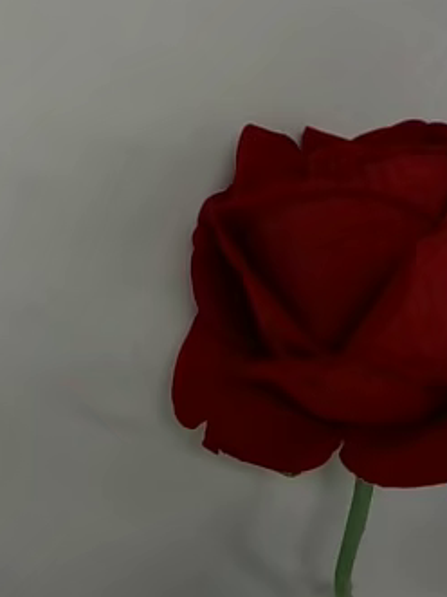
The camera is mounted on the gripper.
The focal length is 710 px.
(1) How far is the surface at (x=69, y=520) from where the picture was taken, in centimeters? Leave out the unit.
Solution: 20.6
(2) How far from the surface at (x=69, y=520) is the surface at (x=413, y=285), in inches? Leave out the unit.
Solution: 4.9
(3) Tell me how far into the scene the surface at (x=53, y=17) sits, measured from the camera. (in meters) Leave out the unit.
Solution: 0.166
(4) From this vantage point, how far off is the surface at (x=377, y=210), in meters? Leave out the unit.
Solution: 0.144
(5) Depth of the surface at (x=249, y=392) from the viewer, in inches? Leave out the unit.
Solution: 6.8
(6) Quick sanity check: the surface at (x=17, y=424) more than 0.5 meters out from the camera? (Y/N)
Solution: N.
